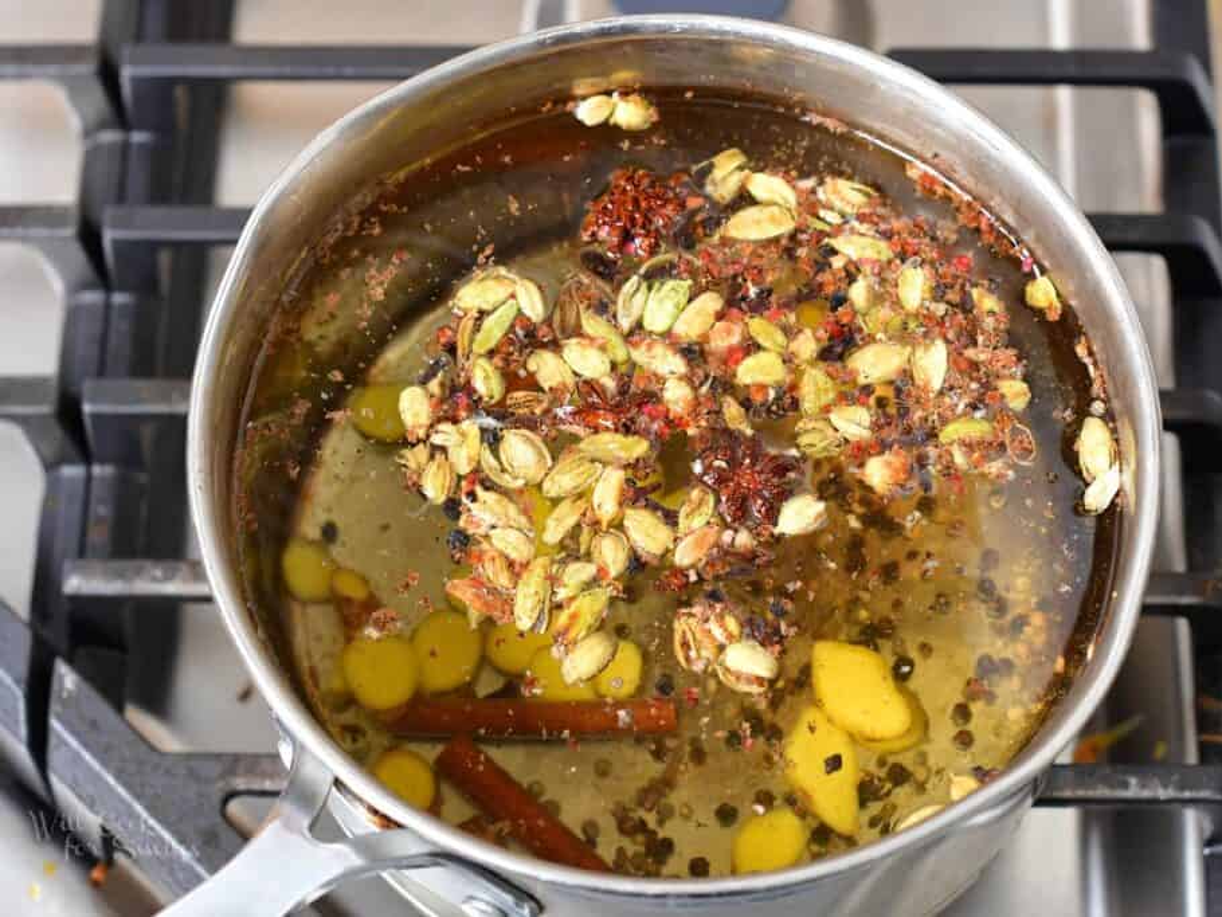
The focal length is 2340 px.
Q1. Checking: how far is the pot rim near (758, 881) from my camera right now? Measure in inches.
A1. 18.6 inches, roughly.

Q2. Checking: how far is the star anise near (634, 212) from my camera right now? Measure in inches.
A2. 22.2 inches, roughly.

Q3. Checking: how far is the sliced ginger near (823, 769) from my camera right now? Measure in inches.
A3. 20.6 inches, roughly.

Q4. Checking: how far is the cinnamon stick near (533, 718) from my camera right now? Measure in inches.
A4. 20.8 inches, roughly.

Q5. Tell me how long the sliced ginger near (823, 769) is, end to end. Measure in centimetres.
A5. 3.0 centimetres.

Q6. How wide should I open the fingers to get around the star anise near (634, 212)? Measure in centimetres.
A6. About 2.9 centimetres across.

